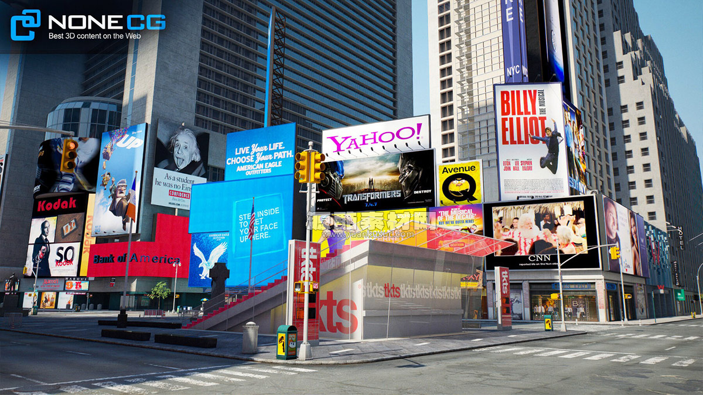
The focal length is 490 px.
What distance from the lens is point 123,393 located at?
11812mm

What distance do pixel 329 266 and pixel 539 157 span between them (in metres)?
40.5

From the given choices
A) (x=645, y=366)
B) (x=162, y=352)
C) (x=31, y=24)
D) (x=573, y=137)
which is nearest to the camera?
(x=645, y=366)

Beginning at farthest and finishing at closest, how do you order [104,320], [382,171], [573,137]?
1. [573,137]
2. [382,171]
3. [104,320]

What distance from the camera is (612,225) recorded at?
193 ft

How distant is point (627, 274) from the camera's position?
6309cm

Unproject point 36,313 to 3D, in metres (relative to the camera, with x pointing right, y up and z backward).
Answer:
(-39.01, -14.42, -60.53)

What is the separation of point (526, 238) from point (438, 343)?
119 feet

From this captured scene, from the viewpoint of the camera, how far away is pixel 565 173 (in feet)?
189

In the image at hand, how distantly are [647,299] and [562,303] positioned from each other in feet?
150

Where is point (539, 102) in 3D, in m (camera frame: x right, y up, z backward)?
(23.02, 11.71, -60.03)

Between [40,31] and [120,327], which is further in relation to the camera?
[40,31]

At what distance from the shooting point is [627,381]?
13875mm

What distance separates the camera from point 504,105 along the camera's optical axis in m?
60.4

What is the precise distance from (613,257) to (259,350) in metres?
35.5

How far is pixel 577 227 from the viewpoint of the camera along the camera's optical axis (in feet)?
180

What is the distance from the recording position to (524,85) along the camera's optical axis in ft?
199

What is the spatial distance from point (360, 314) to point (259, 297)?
6645 millimetres

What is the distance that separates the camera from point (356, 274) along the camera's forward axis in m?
26.7

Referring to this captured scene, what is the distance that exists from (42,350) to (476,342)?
2058 centimetres

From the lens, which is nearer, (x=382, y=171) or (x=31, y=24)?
(x=31, y=24)

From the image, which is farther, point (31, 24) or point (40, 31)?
point (40, 31)

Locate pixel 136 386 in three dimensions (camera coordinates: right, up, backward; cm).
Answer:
(-562, -495, -1280)
